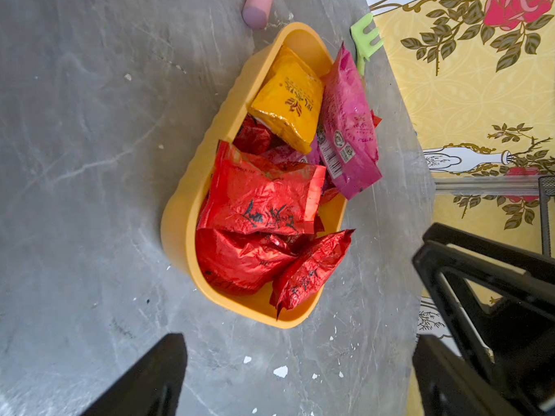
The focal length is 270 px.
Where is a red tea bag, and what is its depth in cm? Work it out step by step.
Location: (303, 279)
Endpoints: (275, 307), (349, 229)
Apparent size = √((349 - 275)² + (307 - 229)²) = 108 px
Actual size ≈ 8.8 cm
Distance from the camera = focal length × actual size / apparent size = 270 × 8.8 / 108 = 22.0 cm
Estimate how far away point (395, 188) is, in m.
0.623
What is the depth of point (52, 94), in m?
0.166
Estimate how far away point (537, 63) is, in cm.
54.0
